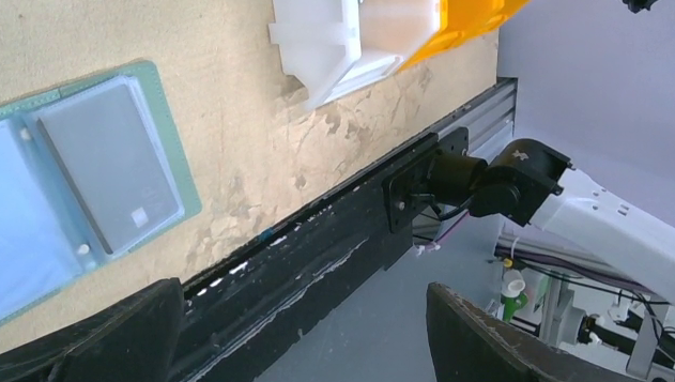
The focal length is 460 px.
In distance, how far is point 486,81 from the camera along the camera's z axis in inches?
27.20

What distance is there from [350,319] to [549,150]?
284 mm

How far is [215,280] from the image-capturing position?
0.35 metres

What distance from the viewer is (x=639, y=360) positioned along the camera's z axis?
77.5cm

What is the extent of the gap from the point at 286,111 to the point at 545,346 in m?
0.31

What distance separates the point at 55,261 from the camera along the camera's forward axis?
24.8cm

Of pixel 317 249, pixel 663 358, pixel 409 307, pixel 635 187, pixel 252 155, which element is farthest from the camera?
pixel 663 358

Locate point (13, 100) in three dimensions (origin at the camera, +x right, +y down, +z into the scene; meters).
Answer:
(-0.161, -0.045, 0.224)

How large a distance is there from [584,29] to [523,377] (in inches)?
28.34

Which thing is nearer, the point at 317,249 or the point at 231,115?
the point at 231,115

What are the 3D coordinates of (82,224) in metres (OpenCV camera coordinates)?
(-0.146, 0.019, 0.257)

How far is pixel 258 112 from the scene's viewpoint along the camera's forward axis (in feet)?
1.15

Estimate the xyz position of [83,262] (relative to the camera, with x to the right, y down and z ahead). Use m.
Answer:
(-0.147, 0.042, 0.260)

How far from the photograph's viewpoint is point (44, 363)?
3.01 inches

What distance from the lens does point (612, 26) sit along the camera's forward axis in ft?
2.11

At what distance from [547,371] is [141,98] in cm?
26.0

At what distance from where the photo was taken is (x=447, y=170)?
543mm

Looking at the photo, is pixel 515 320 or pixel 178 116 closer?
pixel 178 116

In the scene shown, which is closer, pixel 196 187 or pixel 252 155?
pixel 196 187

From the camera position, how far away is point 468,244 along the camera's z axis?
0.74m

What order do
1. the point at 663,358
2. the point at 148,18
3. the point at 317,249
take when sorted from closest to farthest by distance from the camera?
the point at 148,18 → the point at 317,249 → the point at 663,358

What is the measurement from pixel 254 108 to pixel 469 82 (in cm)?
39.1

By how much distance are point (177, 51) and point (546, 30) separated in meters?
0.60
